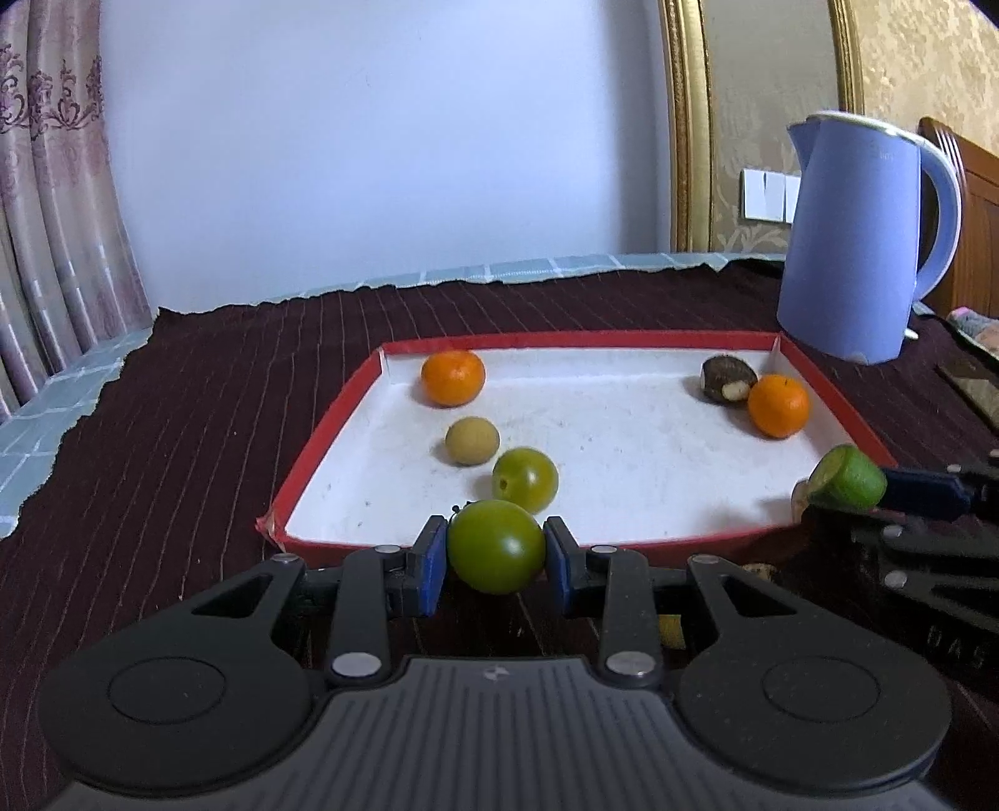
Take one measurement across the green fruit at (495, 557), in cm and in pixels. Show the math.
Actual size ≈ 2.9 cm
Edges: (495, 500), (495, 594)
Size in the image = 594 - 500 = 94 px
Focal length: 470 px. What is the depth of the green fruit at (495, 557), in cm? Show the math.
Depth = focal length · actual size / size in the image = 470 · 2.9 / 94 = 14.5 cm
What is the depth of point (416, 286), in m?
0.57
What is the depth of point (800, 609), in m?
0.07
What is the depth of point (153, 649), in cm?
5.2
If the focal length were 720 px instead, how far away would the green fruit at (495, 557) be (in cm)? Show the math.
Depth = focal length · actual size / size in the image = 720 · 2.9 / 94 = 22.2 cm
